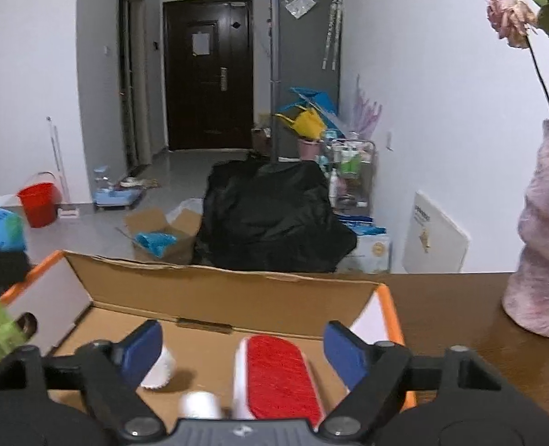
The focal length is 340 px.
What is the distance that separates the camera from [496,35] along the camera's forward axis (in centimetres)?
67.8

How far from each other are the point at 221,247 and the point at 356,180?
943 mm

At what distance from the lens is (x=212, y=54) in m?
4.012

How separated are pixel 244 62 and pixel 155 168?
1827 mm

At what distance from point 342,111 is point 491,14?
2384 millimetres

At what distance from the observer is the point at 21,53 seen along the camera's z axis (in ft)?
6.111

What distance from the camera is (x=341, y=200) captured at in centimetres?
188.5

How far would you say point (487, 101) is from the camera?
31.03 inches

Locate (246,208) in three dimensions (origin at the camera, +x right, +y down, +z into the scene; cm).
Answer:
(-11.0, -5.7, 135.4)

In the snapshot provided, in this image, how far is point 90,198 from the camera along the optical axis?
7.946 feet

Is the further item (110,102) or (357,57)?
(110,102)

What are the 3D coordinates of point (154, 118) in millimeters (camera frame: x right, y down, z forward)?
(-1478, -1341, 3979)

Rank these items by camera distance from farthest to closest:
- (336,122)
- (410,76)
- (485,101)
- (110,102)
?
(110,102), (336,122), (410,76), (485,101)

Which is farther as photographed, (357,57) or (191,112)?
(191,112)

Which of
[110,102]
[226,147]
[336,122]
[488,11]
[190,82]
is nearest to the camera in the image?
[488,11]

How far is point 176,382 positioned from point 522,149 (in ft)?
2.845

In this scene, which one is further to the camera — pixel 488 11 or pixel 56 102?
pixel 56 102

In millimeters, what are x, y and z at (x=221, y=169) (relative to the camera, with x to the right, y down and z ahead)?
(-209, -213, 1337)

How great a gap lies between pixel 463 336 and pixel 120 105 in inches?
133.05

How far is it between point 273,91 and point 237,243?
5.870 ft

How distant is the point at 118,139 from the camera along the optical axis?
2.984 meters

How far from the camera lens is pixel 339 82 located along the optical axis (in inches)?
102.76

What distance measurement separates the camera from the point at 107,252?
1931 millimetres
